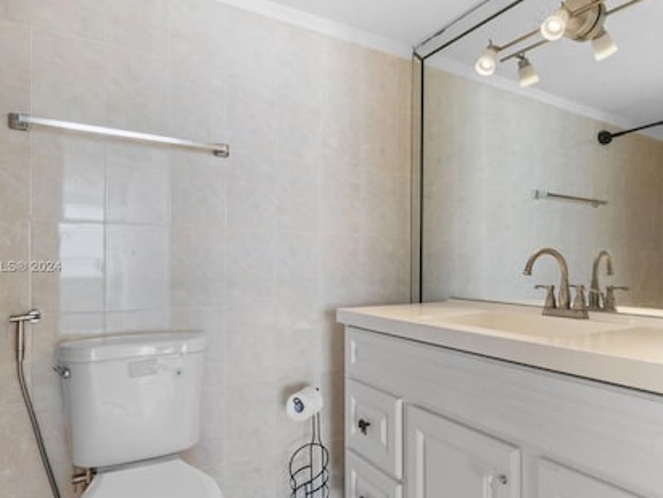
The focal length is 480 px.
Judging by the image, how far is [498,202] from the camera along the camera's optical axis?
1.90 meters

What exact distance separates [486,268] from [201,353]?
1162 mm

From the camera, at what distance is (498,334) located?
3.82 ft

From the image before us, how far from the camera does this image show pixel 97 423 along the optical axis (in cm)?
146

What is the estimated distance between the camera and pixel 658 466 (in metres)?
0.81

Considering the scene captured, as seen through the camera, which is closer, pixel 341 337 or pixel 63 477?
pixel 63 477

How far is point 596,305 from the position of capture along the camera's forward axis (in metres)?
1.51

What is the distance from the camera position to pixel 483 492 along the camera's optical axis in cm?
116

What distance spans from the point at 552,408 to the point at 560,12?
130 centimetres

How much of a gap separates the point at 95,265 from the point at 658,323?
175cm

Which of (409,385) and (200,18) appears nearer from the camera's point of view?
(409,385)

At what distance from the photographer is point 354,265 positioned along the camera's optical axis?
6.86 ft

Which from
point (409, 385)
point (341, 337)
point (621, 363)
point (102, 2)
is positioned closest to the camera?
point (621, 363)

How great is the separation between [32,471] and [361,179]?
156 cm

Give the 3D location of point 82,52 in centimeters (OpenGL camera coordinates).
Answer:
(-79, 63, -164)

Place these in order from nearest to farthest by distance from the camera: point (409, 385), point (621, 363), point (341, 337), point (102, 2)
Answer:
point (621, 363) → point (409, 385) → point (102, 2) → point (341, 337)

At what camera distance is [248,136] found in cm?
188

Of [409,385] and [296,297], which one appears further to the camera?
[296,297]

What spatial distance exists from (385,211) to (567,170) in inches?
31.8

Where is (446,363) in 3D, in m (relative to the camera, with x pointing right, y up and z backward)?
(0.32, -0.32, -1.29)

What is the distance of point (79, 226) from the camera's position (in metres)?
1.60

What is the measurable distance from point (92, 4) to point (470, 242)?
1.61m

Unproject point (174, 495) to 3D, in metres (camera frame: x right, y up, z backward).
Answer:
(-0.42, -0.67, -1.32)
